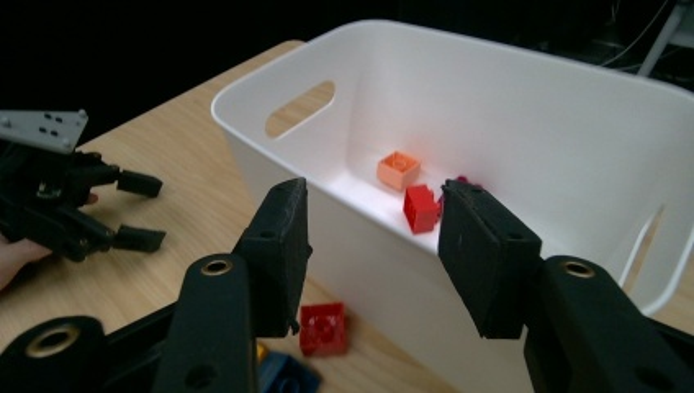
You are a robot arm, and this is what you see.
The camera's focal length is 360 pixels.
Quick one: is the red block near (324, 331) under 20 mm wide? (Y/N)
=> N
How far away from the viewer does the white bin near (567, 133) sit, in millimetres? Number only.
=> 254
